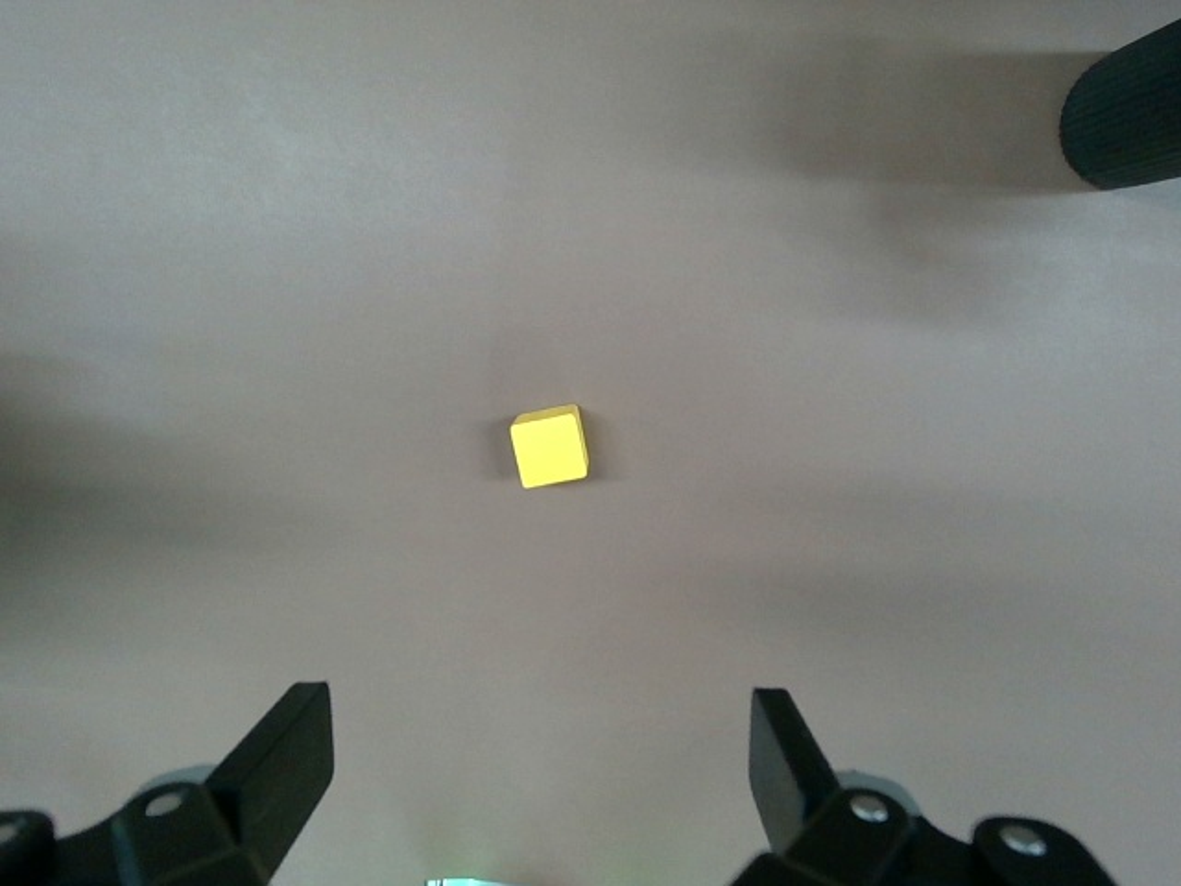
Query: Find the true width of the small yellow cube located at <547, 438>. [centimeters] Answer in JSON.
Result: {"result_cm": 5.0}
